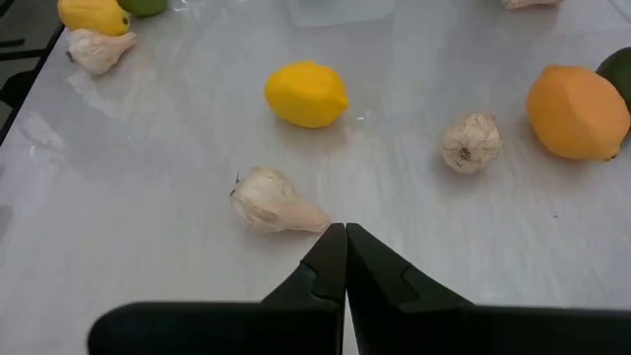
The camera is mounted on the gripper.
How far ahead of the fingertips is the garlic bulb @ 95,50, measured along the gripper's pointing direction?
a: 231 millimetres
b: 123 millimetres
a
What lateral offset do the fingertips have to make up to be aligned with the garlic bulb @ 95,50?
a: 224 millimetres left
b: 224 millimetres right
a
If I'm the end effector, what's the offset to the lemon @ 306,97 from my fingertips?
a: 20 millimetres left, then 29 millimetres up, then 150 millimetres forward
b: 20 millimetres left, then 29 millimetres down, then 150 millimetres forward
a
What up/down adjustment of the end effector, in its own frame, centers it on the garlic bulb @ 95,50?
a: 64 millimetres up
b: 64 millimetres down
a
